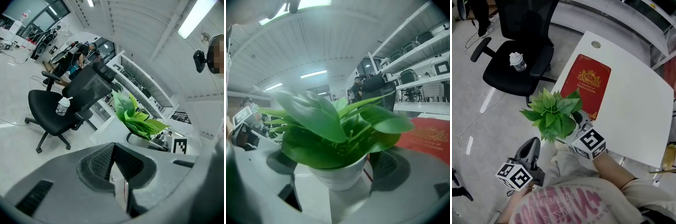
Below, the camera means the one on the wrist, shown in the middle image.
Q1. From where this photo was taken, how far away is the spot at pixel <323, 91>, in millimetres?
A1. 4835 mm

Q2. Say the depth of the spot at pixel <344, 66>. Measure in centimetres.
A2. 357.0 cm

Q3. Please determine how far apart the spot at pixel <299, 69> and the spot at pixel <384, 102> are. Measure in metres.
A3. 3.650 m

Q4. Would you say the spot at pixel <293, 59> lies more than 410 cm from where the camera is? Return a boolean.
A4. false

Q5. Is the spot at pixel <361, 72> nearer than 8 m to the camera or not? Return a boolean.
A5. true

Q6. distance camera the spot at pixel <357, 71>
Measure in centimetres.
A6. 539.6 cm

